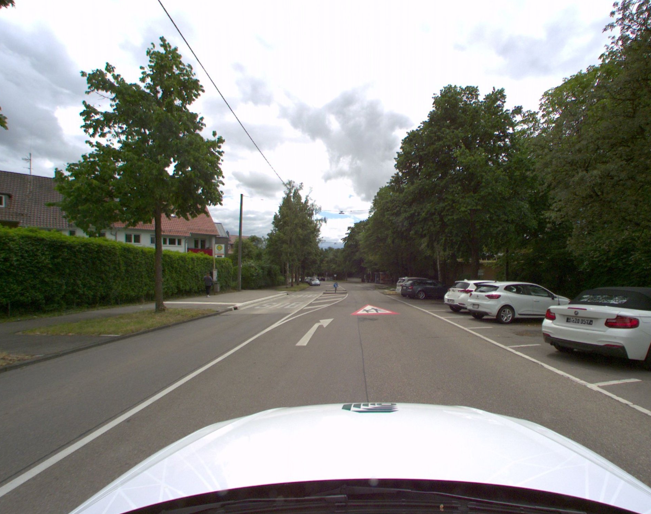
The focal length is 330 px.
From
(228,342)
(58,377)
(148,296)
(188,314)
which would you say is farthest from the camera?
(148,296)

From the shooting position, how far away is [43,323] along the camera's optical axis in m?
11.0

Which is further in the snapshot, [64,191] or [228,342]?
[64,191]

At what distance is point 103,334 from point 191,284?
14966mm

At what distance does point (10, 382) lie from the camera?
18.4 feet

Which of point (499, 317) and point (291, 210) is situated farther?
point (291, 210)

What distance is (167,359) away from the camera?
6679mm

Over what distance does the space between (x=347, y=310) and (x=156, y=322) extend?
746cm

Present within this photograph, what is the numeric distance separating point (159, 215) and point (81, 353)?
7.18 m

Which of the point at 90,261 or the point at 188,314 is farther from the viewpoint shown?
the point at 90,261

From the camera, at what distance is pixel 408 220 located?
20998 millimetres

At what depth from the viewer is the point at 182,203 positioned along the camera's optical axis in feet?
46.0

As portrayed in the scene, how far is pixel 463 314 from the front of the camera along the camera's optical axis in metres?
13.0

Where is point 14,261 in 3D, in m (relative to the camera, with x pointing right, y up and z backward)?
(-9.77, -0.19, -11.94)

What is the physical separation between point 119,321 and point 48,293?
4.02 metres

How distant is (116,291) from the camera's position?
54.5ft

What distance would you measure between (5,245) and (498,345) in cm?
1485

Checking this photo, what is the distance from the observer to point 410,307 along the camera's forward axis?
16385 millimetres

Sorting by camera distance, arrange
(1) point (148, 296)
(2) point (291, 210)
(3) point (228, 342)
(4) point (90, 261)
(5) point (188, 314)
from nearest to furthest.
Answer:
(3) point (228, 342), (5) point (188, 314), (4) point (90, 261), (1) point (148, 296), (2) point (291, 210)

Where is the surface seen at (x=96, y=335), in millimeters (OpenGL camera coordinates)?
(-5751, -2007, -9190)

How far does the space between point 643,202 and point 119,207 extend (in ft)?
51.1

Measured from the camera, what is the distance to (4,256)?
38.1ft

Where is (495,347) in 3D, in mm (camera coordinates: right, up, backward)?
(3774, -1974, -6829)
